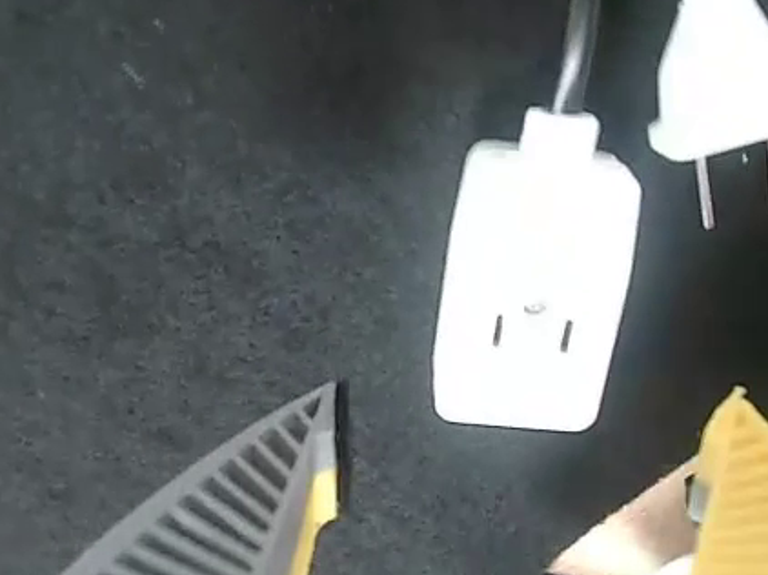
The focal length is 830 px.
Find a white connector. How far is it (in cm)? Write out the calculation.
Pixel: (543, 235)
Edge pixels: (515, 427), (560, 115)
Apparent span = sqrt((560 - 515)^2 + (427 - 115)^2) = 315 px
Physical span: about 5.7 cm
Depth = focal length * physical span / apparent span = 830 * 5.7 / 315 = 15.0 cm
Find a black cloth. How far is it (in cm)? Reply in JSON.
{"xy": [159, 102], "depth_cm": 14.7}
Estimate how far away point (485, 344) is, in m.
0.148
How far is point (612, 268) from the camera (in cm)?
14.2
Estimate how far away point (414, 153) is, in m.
0.150
